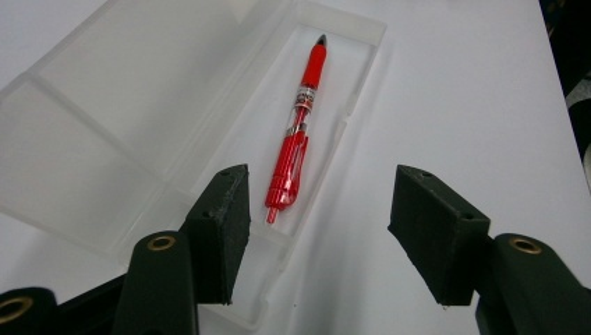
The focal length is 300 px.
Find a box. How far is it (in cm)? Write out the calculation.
Position in the image: (151, 105)
Edges: (42, 59), (321, 179)
Size in pixels = sqrt((321 - 42)^2 + (179 - 59)^2) = 304 px
Real size ≈ 13.7 cm
Distance from the camera = focal length * real size / size in pixels = 300 * 13.7 / 304 = 13.5 cm
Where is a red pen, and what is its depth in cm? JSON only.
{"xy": [283, 187], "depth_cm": 16.7}
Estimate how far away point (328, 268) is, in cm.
15.8
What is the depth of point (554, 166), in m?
0.188
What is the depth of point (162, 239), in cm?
6.8
